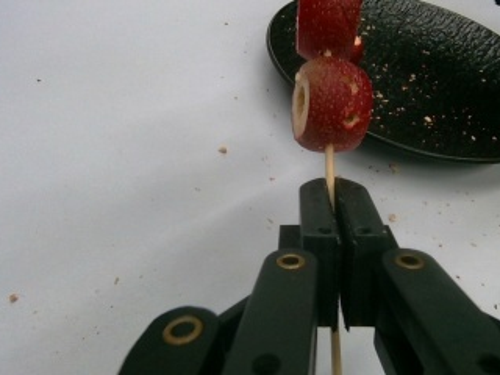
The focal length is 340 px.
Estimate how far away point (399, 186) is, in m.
0.190
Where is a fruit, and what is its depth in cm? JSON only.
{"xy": [333, 97], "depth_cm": 8.5}
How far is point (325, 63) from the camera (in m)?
0.088
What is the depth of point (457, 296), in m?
0.056
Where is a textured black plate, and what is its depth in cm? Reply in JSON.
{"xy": [466, 102], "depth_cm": 23.8}
